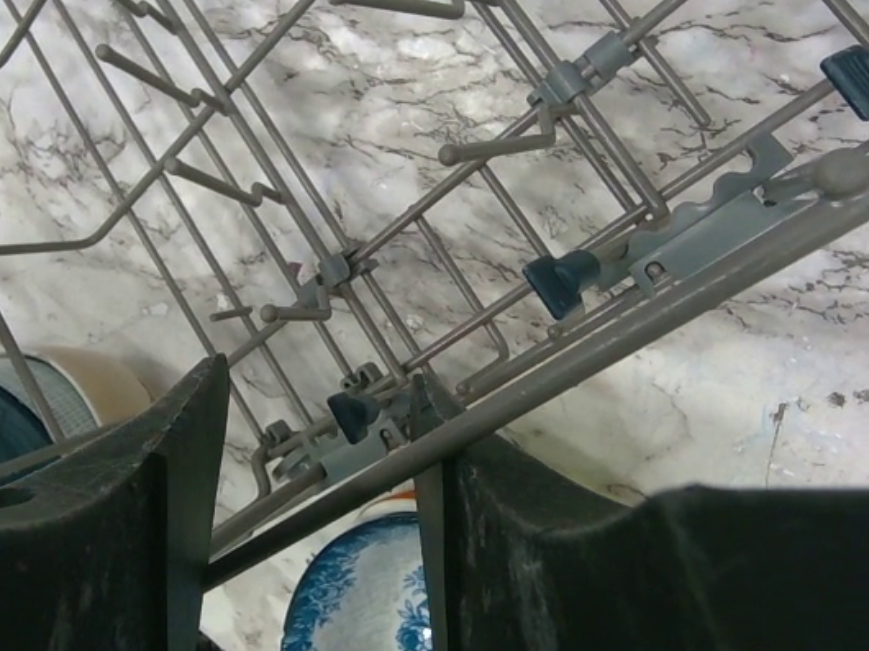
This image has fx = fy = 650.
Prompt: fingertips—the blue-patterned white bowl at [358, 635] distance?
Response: It's 12.0 cm.

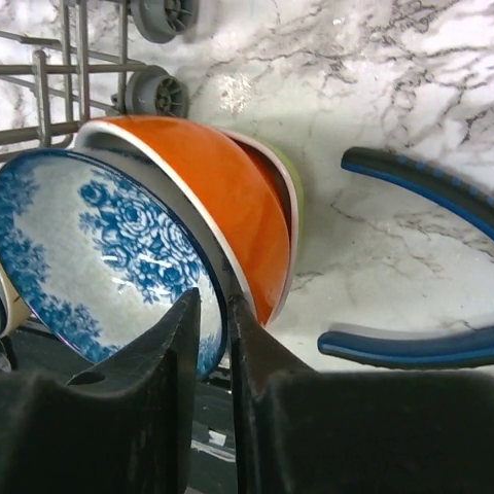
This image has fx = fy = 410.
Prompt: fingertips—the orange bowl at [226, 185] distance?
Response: It's 4.3 cm.

